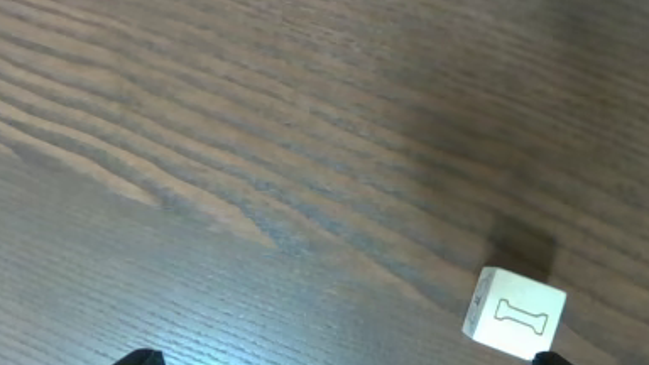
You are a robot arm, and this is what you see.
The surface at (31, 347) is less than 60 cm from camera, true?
yep

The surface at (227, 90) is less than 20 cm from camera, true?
nope

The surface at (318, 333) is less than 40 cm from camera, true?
yep

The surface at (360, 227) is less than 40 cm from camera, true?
yep

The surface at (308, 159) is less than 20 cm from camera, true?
nope

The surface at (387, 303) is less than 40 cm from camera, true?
yep

